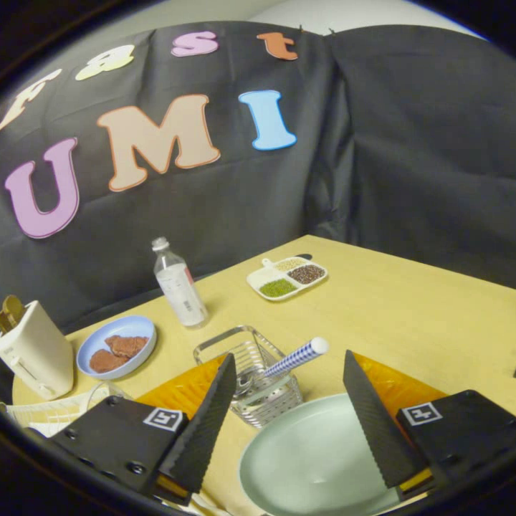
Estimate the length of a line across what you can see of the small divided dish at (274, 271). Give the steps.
Real span: about 18.9 cm
Edges: (247, 280), (327, 276)
Span in the image = sqrt((327 - 247)^2 + (280 - 276)^2) = 80 px
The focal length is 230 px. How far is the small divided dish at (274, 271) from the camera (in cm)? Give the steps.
Distance from the camera = focal length * real span / span in the image = 230 * 18.9 / 80 = 54.3 cm
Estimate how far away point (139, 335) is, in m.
0.401
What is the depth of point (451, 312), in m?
0.337
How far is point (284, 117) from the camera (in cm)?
75.7
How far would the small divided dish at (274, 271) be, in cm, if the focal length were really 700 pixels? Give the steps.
Distance from the camera = focal length * real span / span in the image = 700 * 18.9 / 80 = 165.4 cm
